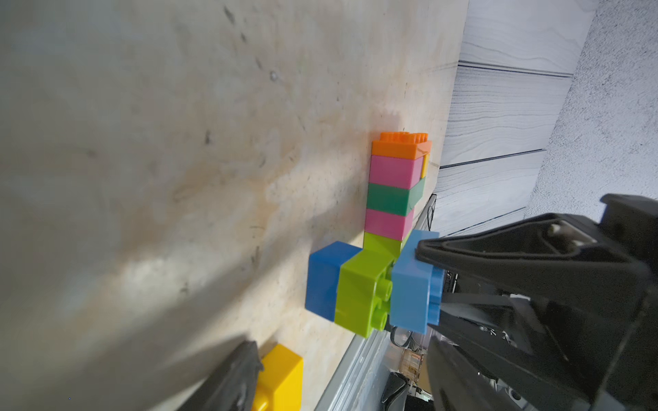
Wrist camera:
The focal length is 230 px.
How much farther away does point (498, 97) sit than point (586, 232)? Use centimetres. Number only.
40.7
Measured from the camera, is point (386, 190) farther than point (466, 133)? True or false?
false
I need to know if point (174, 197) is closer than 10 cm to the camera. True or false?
true
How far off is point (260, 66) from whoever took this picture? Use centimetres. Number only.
6.9
